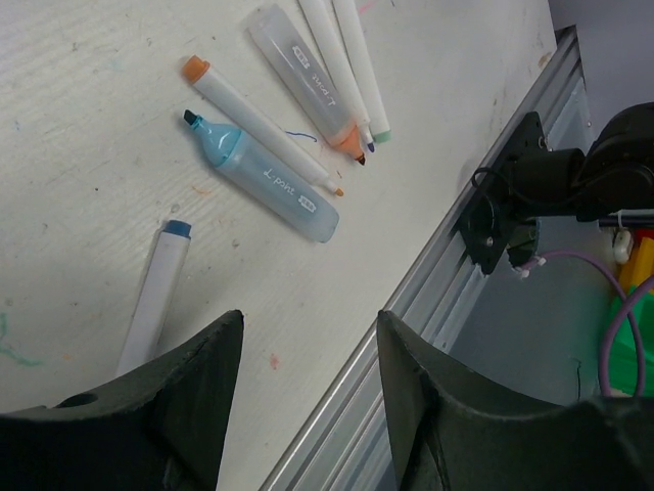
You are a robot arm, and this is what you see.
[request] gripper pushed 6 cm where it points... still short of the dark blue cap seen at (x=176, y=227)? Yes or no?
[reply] no
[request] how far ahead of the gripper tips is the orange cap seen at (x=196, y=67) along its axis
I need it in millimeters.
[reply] 100 mm
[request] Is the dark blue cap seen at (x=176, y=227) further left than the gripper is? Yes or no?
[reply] yes
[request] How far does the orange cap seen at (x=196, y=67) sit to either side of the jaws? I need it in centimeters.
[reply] 5.3 cm to the left
